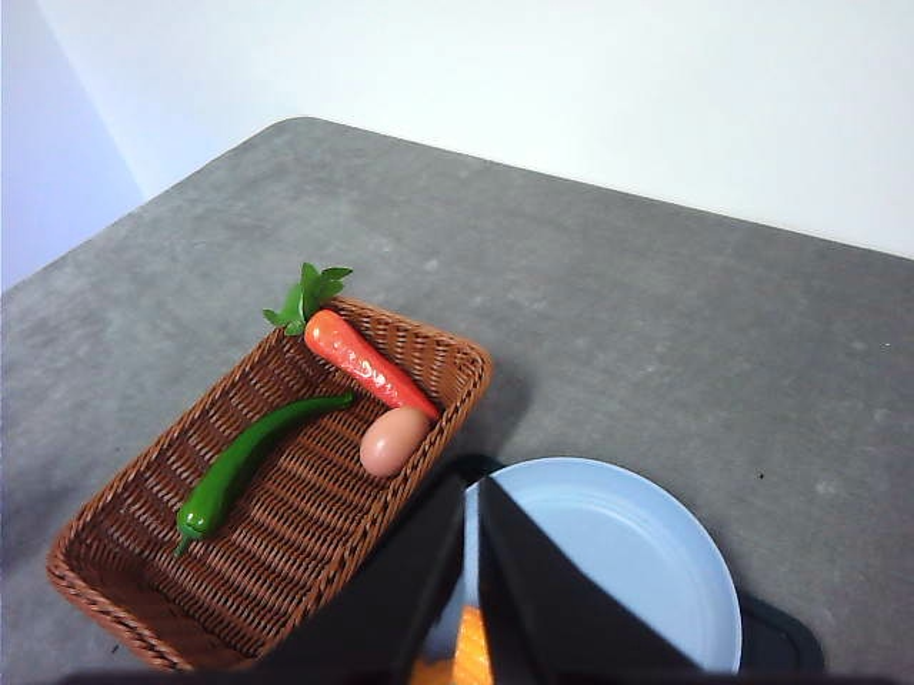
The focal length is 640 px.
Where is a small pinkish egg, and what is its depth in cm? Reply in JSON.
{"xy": [394, 440], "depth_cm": 46.5}
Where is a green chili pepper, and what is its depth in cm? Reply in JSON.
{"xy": [244, 465], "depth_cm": 49.0}
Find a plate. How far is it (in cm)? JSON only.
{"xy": [614, 555], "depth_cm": 42.8}
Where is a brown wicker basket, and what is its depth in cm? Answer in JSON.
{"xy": [129, 585], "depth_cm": 44.4}
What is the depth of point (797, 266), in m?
0.619
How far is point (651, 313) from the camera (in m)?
0.600
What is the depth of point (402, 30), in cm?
78.3
